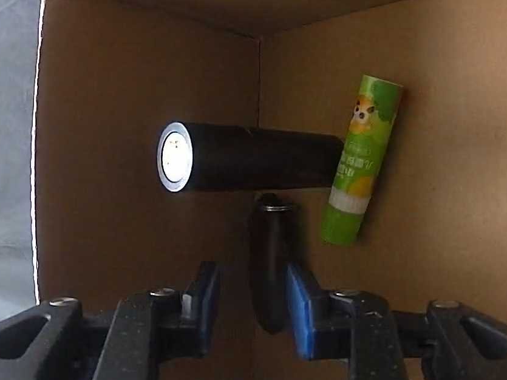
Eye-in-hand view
If the arm must stay on the far side of the green glue stick near (360, 158) from the black cylinder near (244, 158), which side of the green glue stick near (360, 158) should it be on, left or right? right
If you listed the objects in the order a Hebrew reader scans a line, which comes last, the green glue stick near (360, 158) or the black cylinder near (244, 158)? the black cylinder
